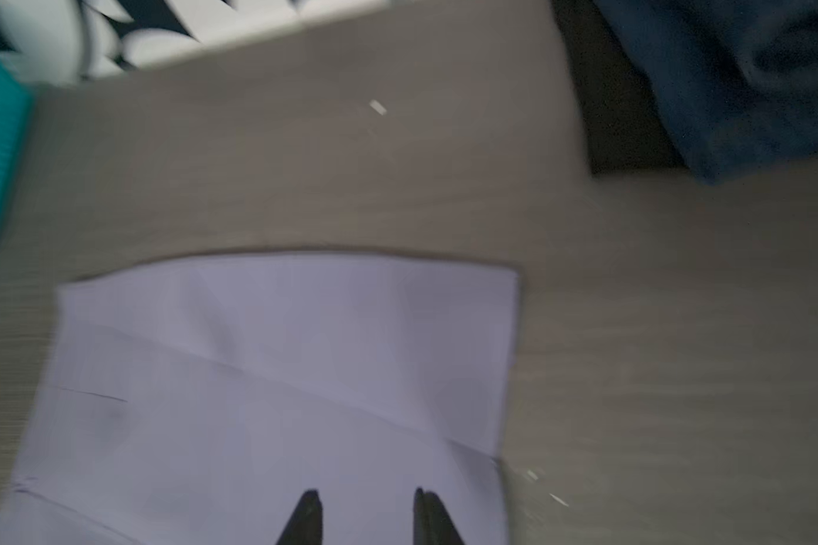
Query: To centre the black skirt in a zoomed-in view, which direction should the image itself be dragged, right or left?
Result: left
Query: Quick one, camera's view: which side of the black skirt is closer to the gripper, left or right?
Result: left
